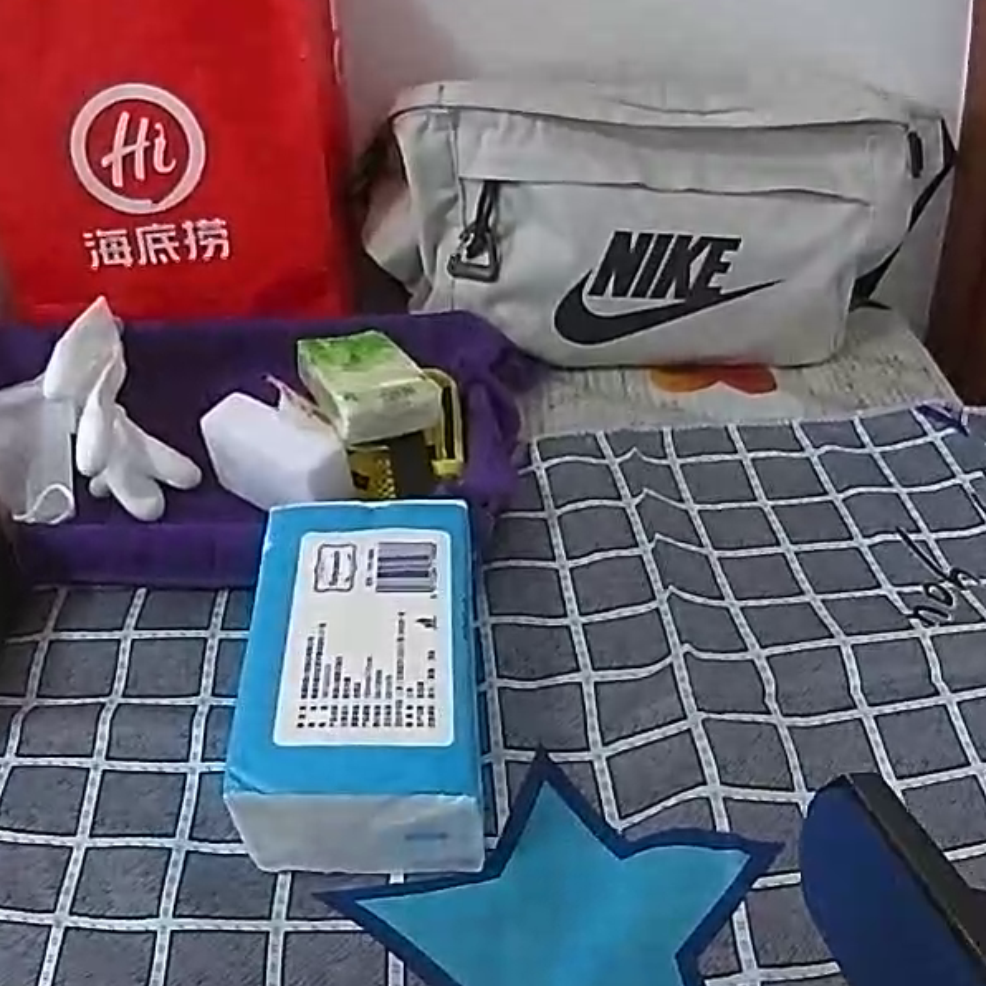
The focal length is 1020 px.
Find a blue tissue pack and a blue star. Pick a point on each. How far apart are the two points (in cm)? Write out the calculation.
Blue tissue pack: pixel (354, 727), depth ≈ 35.7 cm
Blue star: pixel (566, 950), depth ≈ 33.2 cm
Difference across the image ≈ 10.9 cm
Depth difference = 35.7 - 33.2 = 2.5 cm
Straight-line distance = √(difference across the image² + depth difference²) = √(10.9² + 2.5²) = 11.2 cm
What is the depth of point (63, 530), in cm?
49.4
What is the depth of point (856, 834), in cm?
9.7
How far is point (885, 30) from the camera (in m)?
0.634
